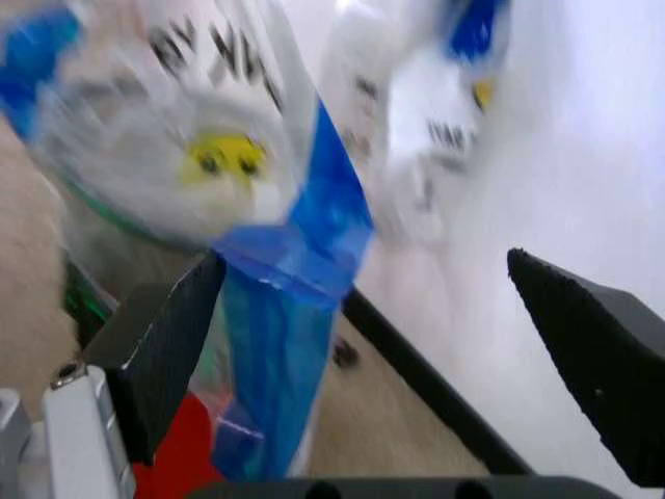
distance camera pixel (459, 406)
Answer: about 53 centimeters
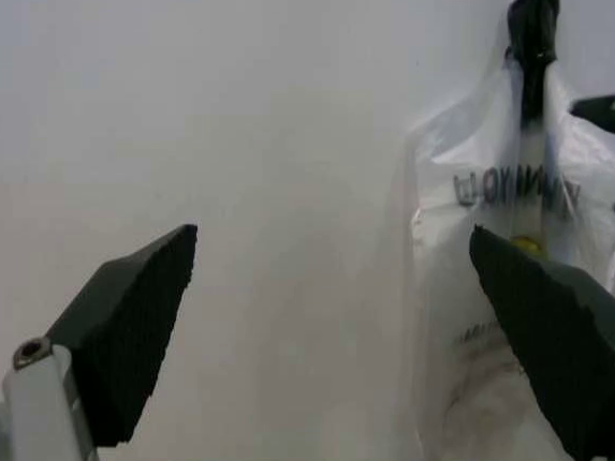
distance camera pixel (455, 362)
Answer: about 41 centimeters
